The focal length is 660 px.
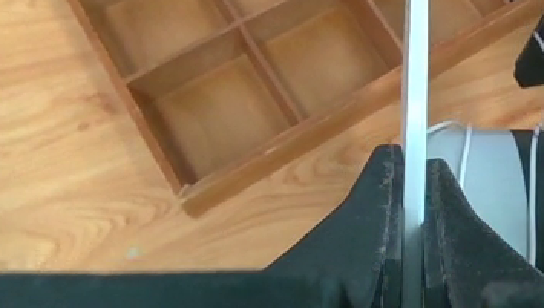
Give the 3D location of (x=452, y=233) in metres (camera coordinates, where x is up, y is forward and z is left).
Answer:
(-0.012, 0.093, -0.026)

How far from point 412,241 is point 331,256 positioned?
0.048ft

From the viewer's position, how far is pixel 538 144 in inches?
6.55

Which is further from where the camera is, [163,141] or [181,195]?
[163,141]

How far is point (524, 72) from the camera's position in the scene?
0.328 m

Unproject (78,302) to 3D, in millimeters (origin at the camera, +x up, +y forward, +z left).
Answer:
(-7, 37, 9)

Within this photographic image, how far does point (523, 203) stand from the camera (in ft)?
0.511

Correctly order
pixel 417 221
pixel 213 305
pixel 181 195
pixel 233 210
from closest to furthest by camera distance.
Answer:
pixel 213 305, pixel 417 221, pixel 181 195, pixel 233 210

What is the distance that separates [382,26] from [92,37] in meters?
0.188

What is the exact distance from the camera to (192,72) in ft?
1.564

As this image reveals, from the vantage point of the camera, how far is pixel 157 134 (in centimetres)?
46.2

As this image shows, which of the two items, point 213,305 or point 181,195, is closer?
point 213,305

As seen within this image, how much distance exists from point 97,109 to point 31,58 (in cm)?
6.2

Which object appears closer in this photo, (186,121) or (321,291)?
(321,291)

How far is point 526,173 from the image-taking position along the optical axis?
0.524ft

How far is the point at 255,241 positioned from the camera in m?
0.458

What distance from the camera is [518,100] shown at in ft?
1.540

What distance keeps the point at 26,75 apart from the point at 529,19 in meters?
0.368

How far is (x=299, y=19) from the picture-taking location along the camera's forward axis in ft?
1.597

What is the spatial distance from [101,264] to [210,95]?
12.9 centimetres

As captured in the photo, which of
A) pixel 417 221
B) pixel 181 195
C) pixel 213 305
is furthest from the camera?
pixel 181 195

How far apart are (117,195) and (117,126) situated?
4.8 centimetres

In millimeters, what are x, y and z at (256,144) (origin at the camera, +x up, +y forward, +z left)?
(7, 471, 8)
